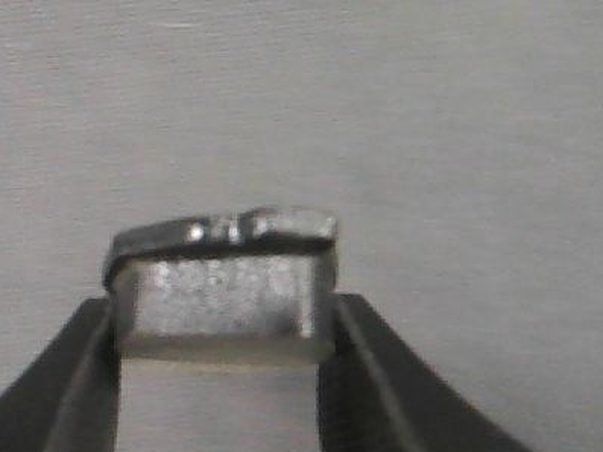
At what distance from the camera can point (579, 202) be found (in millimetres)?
297

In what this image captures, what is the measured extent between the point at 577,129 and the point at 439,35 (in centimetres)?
6.3

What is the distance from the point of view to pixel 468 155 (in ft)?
0.957

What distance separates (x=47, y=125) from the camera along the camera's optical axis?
27.6cm

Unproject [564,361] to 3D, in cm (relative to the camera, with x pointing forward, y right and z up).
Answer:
(30.2, 9.8, -5.0)

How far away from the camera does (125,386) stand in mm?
288

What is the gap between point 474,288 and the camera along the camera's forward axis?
0.296m

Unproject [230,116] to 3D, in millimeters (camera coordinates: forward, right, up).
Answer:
(282, -27, 42)

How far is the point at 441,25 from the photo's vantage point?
287 millimetres

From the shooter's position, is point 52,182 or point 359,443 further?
point 52,182

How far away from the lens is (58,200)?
0.914ft

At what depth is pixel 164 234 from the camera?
10.2 centimetres

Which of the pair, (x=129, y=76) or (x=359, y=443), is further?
(x=129, y=76)

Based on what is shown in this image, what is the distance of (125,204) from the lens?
281 mm

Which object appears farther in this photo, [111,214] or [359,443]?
[111,214]

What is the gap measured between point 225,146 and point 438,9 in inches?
3.77

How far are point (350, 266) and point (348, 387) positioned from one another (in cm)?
19.0

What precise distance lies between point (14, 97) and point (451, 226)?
17.3 cm

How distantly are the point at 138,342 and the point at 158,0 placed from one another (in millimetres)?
203

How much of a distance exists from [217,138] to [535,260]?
128 millimetres

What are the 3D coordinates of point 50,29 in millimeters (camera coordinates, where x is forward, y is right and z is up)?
(273, -95, 74)
